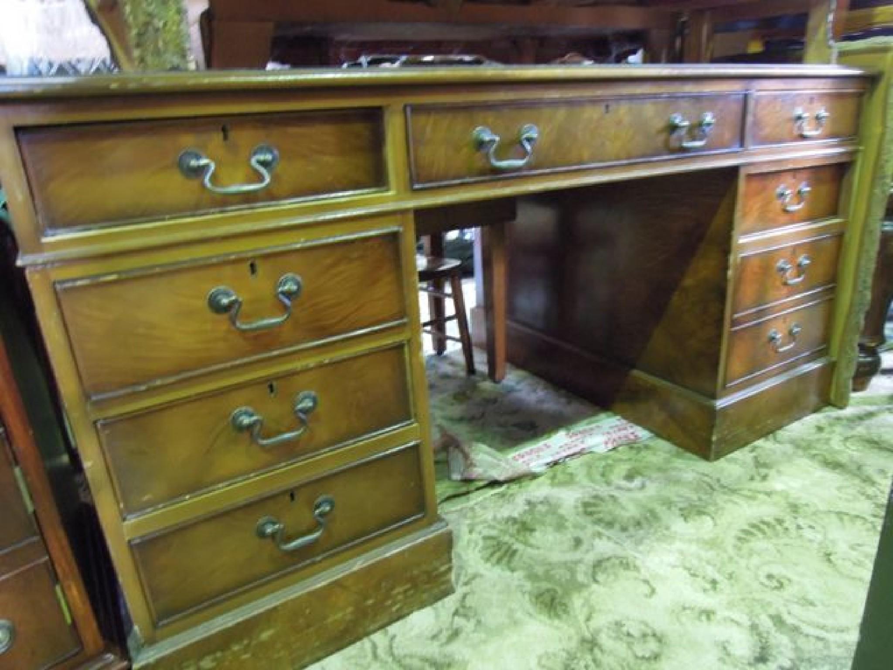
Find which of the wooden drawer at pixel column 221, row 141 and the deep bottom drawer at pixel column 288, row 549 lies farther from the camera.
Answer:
deep bottom drawer
